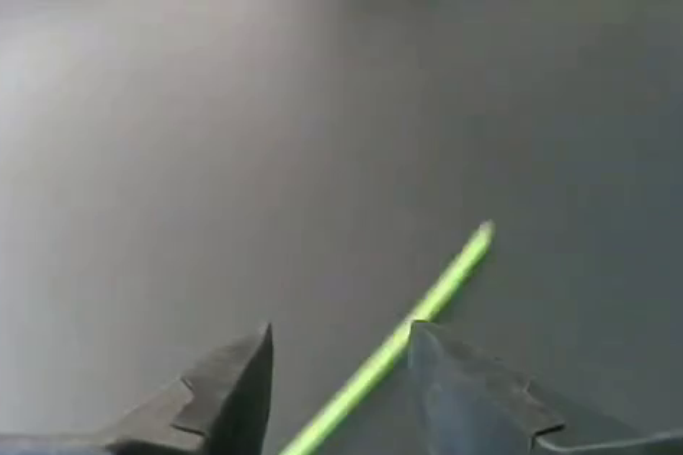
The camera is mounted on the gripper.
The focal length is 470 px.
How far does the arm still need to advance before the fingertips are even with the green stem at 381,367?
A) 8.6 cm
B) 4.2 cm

B) 4.2 cm

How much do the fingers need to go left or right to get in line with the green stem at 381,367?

right: 1.6 cm

